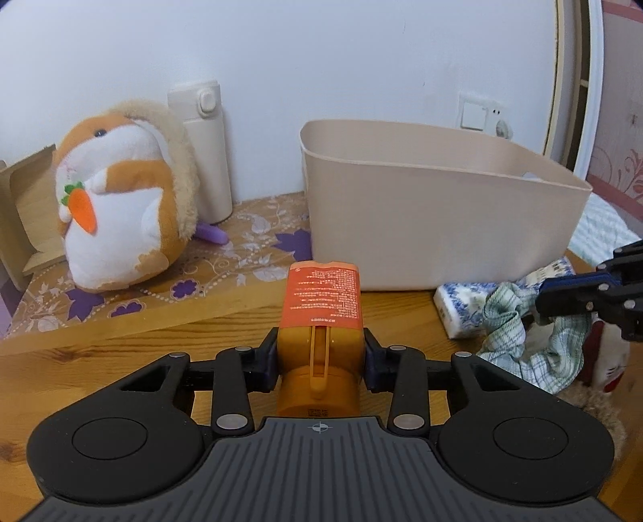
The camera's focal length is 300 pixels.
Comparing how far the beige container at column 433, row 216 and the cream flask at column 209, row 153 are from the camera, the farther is the cream flask.
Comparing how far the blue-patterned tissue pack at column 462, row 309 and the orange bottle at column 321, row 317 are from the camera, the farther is the blue-patterned tissue pack.
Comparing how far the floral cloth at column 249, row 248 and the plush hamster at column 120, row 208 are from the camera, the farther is the floral cloth.
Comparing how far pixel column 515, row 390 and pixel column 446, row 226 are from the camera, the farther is pixel column 446, row 226.
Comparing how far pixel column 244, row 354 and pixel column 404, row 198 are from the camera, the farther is pixel column 404, row 198.
